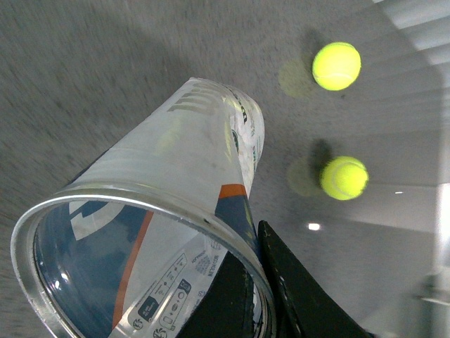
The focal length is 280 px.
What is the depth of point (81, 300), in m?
0.102
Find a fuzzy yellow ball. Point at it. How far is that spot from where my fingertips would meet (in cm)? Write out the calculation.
Where the fingertips would meet: at (249, 232), depth: about 10.2 cm
Fuzzy yellow ball: at (336, 65), depth: about 38.8 cm
Ahead = object depth - fingertip depth = 38.8 - 10.2 = 28.6 cm
Right of the fingertips: about 14.6 cm
Down from the fingertips: about -17.1 cm
Straight-line distance = sqrt(ahead^2 + right^2 + down^2) = sqrt(28.6^2 + 14.6^2 + (-17.1)^2) = 36.4 cm
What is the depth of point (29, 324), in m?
0.209
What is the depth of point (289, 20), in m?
0.399
